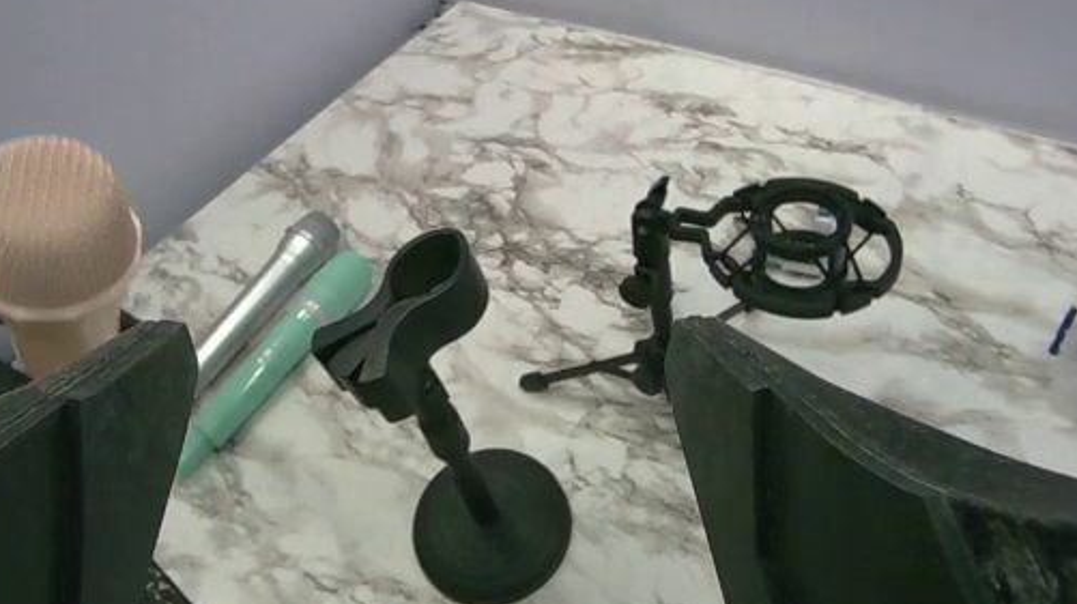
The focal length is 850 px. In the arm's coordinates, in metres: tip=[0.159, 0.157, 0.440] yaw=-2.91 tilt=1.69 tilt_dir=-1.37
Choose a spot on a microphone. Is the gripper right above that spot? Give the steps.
Microphone: pixel (50, 233)
Spot straight below the gripper: below the picture
Gap right in the picture ~ -0.105 m
Gap up in the picture ~ 0.063 m
Picture right, in the arm's axes = (cos(yaw), sin(yaw)) = (cos(-2.91), sin(-2.91)) = (-0.973, -0.230)
Picture up, in the arm's axes = (-sin(yaw), cos(yaw)) = (0.230, -0.973)
Move = gap right * picture right + gap up * picture up = -0.105 * (-0.973, -0.230) + 0.063 * (0.230, -0.973) = (0.117, -0.037) m
New position = tip + move = (0.159, 0.157) + (0.117, -0.037) = (0.276, 0.120) m
Distance to move = sqrt(0.117**2 + (-0.037)**2) = 0.123 m
Lined up (within 0.02 m)? 0.123 >= 0.02, so no
